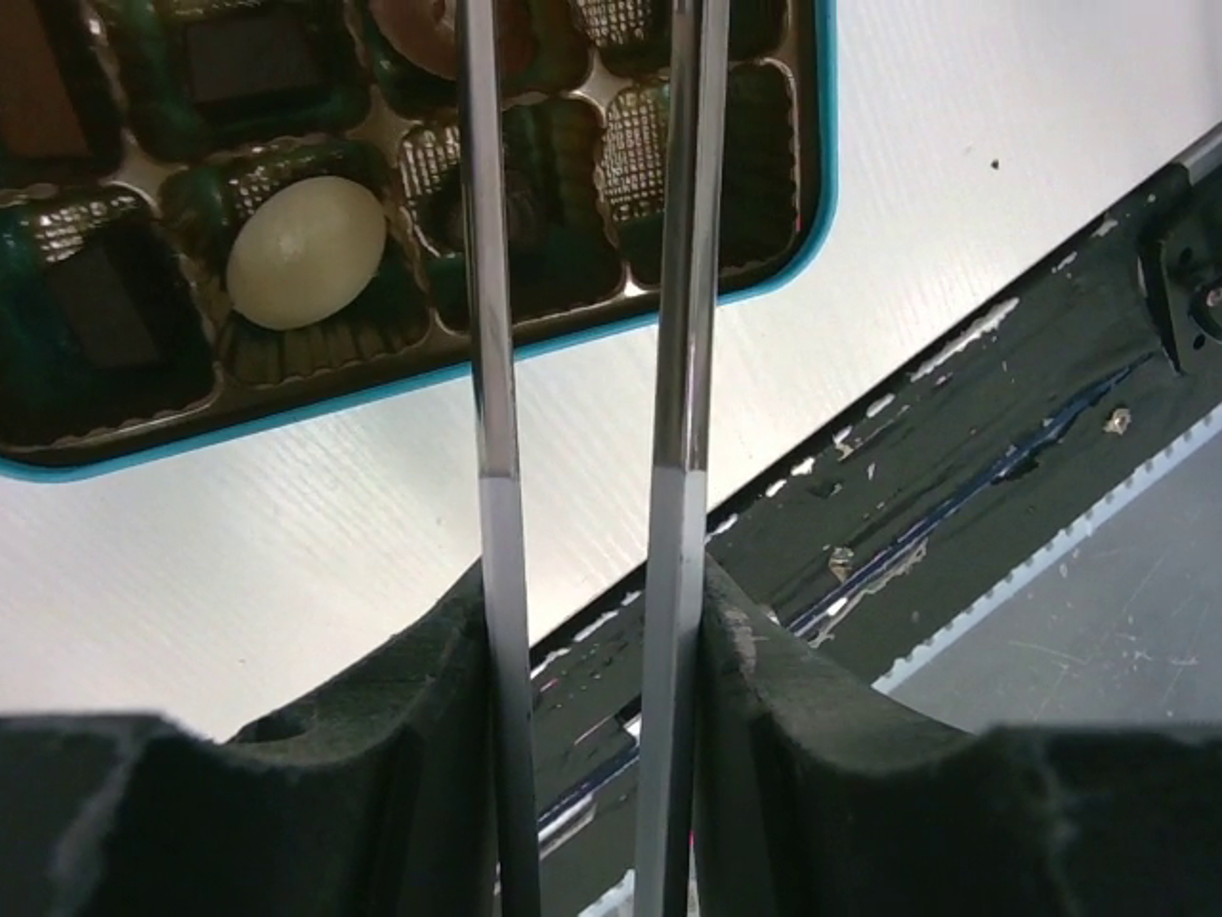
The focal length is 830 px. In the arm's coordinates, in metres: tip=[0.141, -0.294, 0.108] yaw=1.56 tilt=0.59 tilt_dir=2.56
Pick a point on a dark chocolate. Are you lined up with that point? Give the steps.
Dark chocolate: pixel (247, 56)
Spot straight below the gripper: (481, 400)
Offset right in the image ≈ -0.047 m
Offset up in the image ≈ 0.085 m
Image right, in the arm's axes = (cos(yaw), sin(yaw)) = (cos(1.56), sin(1.56)) = (0.011, 1.000)
Image up, in the arm's axes = (-sin(yaw), cos(yaw)) = (-1.000, 0.011)
Move = offset right × image right + offset up × image up = -0.047 × (0.011, 1.000) + 0.085 × (-1.000, 0.011) = (-0.086, -0.046) m
Target = tip + move = (0.141, -0.294) + (-0.086, -0.046) = (0.055, -0.340) m
Length of the move = √((-0.086)² + (-0.046)²) = 0.098 m
Lined up (within 0.02 m)? 0.098 ≥ 0.02, so no
